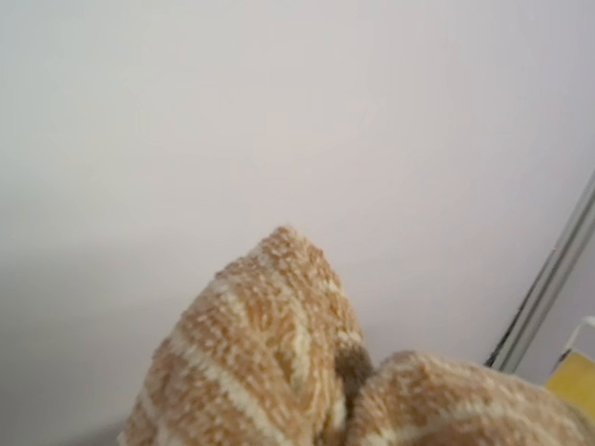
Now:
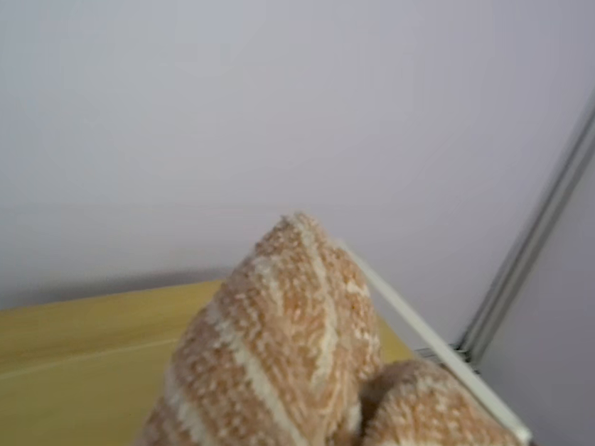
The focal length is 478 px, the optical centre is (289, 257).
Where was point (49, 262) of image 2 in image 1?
[83, 405]
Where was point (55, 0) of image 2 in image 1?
[123, 0]
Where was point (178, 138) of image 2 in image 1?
[266, 198]
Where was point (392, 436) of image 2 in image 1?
moved
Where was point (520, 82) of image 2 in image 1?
[588, 93]
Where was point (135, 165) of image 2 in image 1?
[210, 243]
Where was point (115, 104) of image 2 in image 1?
[194, 159]
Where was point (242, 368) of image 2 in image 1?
moved
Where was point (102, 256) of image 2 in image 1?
hidden
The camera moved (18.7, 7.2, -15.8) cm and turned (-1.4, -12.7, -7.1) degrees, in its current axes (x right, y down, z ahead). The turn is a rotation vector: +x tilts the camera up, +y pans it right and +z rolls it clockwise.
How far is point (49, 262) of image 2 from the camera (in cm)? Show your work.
In image 1: (83, 405)
Lens distortion: small, but non-square pixels can throw off triangulation
Depth by eye ≈ 53.2 cm
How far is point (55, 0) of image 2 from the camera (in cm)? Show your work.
In image 1: (123, 0)
Lens distortion: small, but non-square pixels can throw off triangulation
Depth by eye ≈ 40.9 cm
